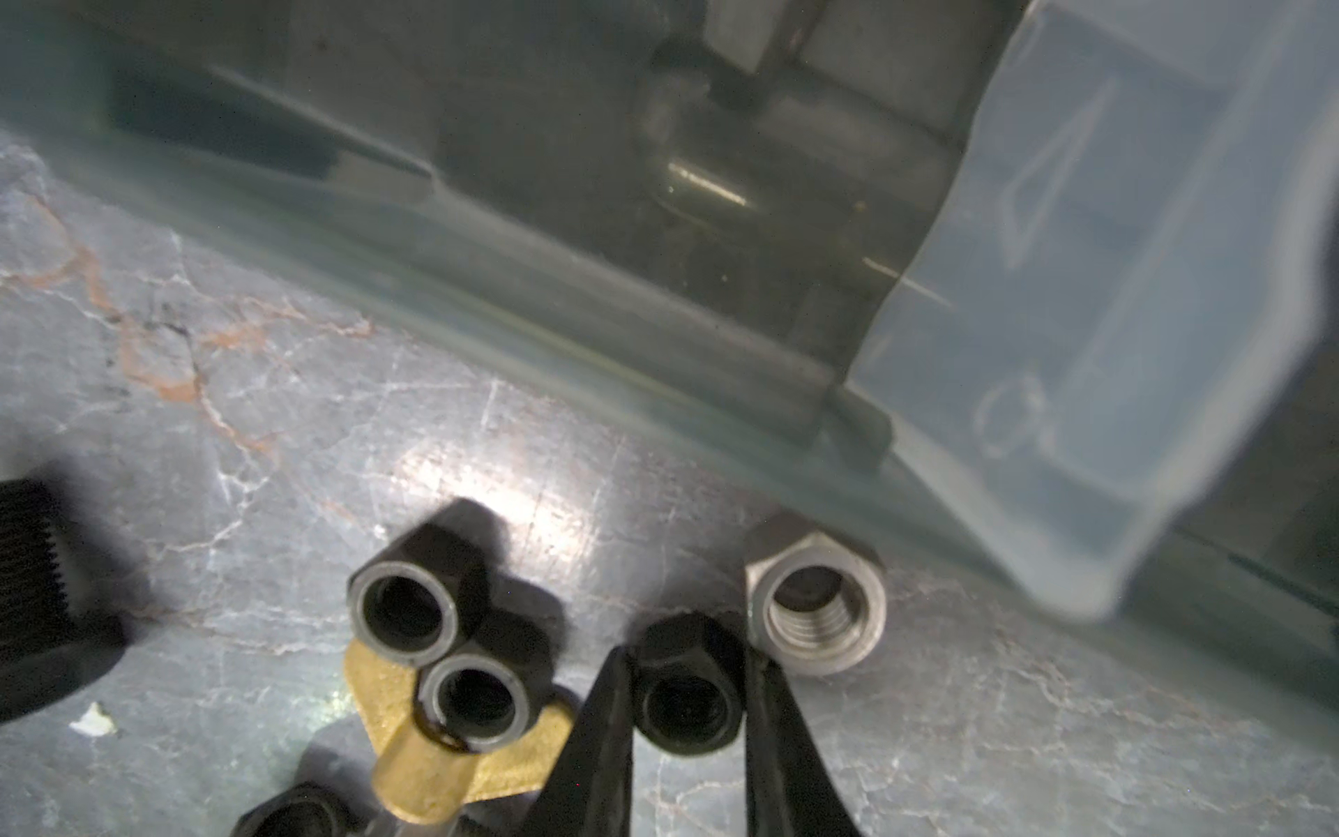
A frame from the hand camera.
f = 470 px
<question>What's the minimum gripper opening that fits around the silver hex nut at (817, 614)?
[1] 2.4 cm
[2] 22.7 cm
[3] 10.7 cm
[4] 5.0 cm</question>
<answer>[1]</answer>
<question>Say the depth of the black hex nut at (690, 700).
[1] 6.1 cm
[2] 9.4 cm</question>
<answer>[2]</answer>
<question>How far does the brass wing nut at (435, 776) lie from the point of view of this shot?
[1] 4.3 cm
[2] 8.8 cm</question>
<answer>[2]</answer>
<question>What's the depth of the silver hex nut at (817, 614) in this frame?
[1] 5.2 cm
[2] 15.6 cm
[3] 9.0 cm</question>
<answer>[3]</answer>
